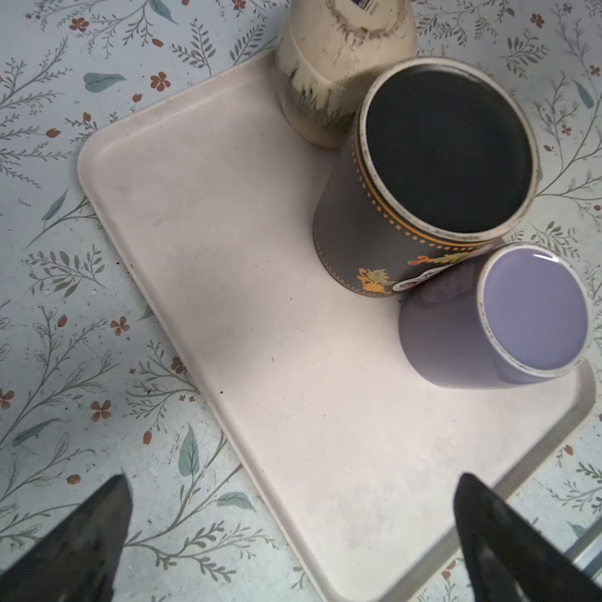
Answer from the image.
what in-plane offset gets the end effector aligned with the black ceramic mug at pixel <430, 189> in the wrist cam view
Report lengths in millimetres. 70 mm to the right / 58 mm up
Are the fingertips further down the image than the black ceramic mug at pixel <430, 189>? yes
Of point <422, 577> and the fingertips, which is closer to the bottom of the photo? point <422, 577>
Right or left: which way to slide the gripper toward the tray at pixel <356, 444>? right
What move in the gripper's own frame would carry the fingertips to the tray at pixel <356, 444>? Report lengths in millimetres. 48 mm to the right / 112 mm down / 114 mm forward
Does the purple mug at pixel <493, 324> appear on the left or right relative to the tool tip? right
